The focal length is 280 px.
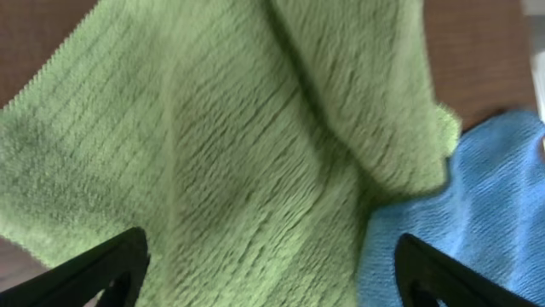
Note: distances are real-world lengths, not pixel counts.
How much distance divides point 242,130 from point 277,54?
45mm

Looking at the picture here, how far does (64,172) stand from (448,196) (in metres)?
0.183

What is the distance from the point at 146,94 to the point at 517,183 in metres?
0.218

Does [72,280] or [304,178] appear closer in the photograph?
[72,280]

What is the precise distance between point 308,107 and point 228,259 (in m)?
0.091

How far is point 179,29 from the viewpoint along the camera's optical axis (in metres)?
0.139

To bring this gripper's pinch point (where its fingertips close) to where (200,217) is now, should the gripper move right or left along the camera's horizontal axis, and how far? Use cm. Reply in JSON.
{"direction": "left", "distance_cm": 3.5}

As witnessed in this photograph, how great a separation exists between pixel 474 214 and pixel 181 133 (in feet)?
0.572

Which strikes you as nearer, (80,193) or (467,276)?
(467,276)

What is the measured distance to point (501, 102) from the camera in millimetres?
187

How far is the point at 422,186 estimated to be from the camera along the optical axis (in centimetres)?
13.1

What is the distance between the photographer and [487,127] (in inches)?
7.02

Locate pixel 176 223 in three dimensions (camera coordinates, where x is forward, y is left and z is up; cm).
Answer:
(13.6, 4.6, -3.5)

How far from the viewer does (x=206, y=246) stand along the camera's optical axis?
0.139 meters

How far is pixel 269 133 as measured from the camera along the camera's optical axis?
149mm

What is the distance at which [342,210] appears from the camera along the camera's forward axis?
0.504ft

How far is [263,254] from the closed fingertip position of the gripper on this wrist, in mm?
53

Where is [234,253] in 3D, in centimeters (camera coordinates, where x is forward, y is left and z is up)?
(14.2, 1.8, -5.2)

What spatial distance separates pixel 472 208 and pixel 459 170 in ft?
0.079

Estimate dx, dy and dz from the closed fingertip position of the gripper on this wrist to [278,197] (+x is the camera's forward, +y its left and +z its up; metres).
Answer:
(0.054, -0.005, 0.011)

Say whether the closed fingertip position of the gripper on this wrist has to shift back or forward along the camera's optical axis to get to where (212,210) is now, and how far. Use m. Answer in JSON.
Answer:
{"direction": "forward", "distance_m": 0.046}

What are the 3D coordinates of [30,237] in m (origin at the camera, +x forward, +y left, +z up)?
(0.120, 0.105, -0.037)

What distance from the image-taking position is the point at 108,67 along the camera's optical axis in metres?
0.131

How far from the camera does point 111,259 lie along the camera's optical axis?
7.4cm
